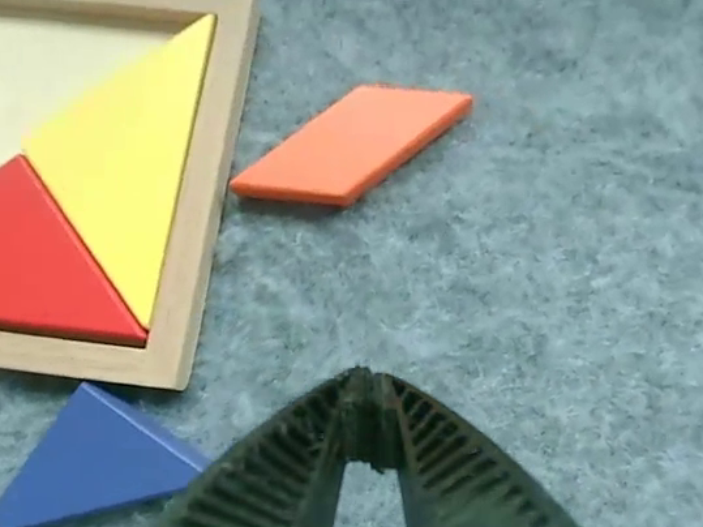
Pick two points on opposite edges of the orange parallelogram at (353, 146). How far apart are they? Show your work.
Physical size ~ 2.7 cm
Edges: (326, 109), (381, 182)
Size in pixels = sqrt((381 - 326)**2 + (182 - 109)**2) = 91 px
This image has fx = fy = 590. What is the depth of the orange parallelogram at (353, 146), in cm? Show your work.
Depth = focal length * physical size / size in pixels = 590 * 2.7 / 91 = 17.5 cm
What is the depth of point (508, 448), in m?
0.16
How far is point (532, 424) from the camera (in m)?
0.16
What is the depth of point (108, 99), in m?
0.17
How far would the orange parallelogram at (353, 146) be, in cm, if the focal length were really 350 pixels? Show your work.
Depth = focal length * physical size / size in pixels = 350 * 2.7 / 91 = 10.4 cm
